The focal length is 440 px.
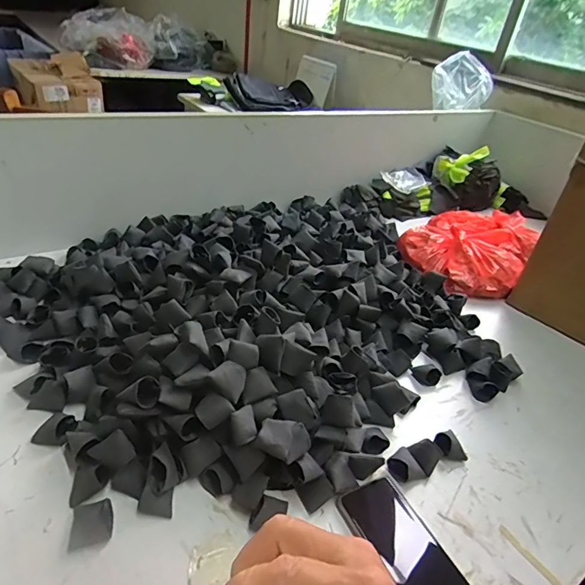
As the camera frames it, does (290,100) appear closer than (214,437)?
No

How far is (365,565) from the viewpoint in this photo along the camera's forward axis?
0.20 metres

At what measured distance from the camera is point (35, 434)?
1.694ft

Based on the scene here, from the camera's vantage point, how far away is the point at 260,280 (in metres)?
0.72

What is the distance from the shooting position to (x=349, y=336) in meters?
0.69

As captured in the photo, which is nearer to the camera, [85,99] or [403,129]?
[403,129]

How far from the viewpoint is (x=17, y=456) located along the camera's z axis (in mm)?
493

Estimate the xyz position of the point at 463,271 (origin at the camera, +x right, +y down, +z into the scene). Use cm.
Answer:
(34.8, -4.3, 89.1)

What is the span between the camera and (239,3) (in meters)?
2.46

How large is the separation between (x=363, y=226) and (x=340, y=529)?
27.13 inches

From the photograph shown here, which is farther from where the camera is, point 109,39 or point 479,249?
point 109,39

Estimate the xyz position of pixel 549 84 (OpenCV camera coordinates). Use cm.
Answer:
(72.0, -58.2, 122.7)

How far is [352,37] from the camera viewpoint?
2012 millimetres

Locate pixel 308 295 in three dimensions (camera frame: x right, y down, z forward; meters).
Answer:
(0.027, 0.005, 0.732)

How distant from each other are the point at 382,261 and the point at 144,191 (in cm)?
72.7

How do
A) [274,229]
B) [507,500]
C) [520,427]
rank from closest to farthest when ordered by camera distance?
[507,500] → [520,427] → [274,229]

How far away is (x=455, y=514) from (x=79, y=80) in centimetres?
236.5

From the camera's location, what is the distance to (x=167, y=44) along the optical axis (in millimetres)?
2462

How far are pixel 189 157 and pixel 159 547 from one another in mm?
934

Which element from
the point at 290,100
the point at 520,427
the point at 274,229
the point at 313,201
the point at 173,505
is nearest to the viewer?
the point at 173,505

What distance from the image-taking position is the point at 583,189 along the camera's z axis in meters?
0.75

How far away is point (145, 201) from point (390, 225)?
0.69 metres

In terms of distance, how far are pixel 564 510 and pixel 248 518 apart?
15.05 inches
